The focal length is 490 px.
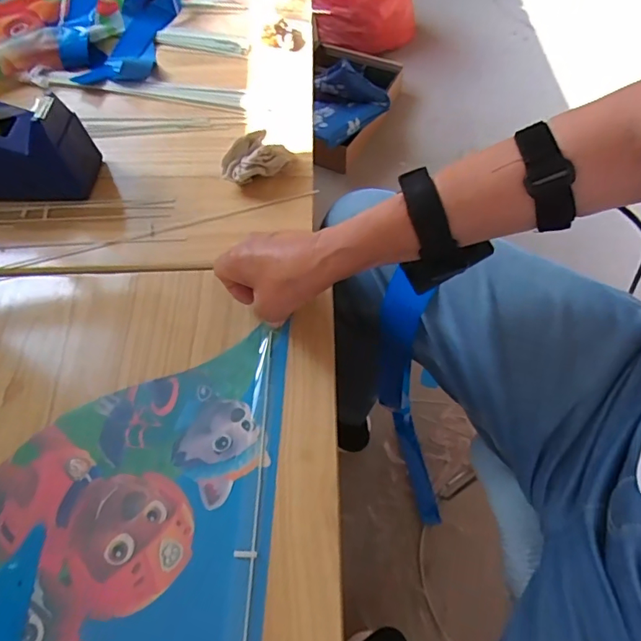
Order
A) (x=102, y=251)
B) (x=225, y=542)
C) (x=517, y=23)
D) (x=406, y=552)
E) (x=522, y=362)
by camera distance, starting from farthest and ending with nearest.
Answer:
(x=517, y=23)
(x=406, y=552)
(x=102, y=251)
(x=522, y=362)
(x=225, y=542)

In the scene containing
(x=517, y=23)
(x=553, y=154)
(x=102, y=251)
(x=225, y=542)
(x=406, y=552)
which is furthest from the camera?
(x=517, y=23)

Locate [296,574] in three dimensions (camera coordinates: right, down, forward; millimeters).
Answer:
(-18, 186, 363)

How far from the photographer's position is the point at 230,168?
52.0 centimetres

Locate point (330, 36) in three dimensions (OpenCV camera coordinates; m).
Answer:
(0.026, -0.787, 1.351)

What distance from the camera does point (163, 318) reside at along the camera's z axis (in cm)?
48.2

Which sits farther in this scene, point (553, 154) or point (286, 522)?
point (286, 522)

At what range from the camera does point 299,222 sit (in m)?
0.51

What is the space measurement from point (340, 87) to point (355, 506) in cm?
94.3

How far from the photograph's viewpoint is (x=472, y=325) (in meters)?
0.45

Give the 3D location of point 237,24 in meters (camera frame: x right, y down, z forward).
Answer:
(-0.116, -0.413, 0.680)

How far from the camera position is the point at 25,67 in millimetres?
620

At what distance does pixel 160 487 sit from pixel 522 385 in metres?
0.31

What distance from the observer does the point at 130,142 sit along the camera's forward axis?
58.0 centimetres

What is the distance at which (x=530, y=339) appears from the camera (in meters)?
0.42

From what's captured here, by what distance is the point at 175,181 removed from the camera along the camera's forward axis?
55.1 centimetres

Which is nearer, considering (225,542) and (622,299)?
(225,542)

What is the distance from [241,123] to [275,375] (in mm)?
327

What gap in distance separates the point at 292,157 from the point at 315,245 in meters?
0.23

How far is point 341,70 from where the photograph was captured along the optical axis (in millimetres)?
1117

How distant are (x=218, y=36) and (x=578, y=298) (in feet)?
1.86

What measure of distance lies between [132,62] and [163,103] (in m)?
0.07

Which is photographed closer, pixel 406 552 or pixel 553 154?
pixel 553 154
